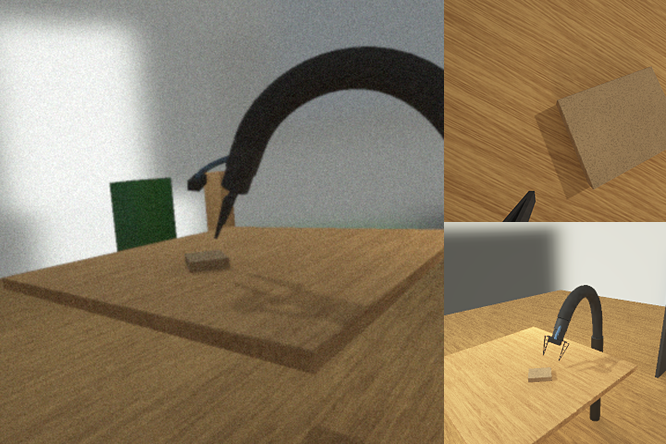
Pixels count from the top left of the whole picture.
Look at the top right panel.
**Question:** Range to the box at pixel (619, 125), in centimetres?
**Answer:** 17.2

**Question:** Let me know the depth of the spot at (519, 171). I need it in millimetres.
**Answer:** 189

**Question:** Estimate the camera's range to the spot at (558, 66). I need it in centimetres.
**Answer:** 20.8

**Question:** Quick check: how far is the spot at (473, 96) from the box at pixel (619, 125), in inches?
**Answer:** 6.2

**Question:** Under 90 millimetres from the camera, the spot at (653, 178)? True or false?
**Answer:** false

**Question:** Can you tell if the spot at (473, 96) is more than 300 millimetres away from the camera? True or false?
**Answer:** false

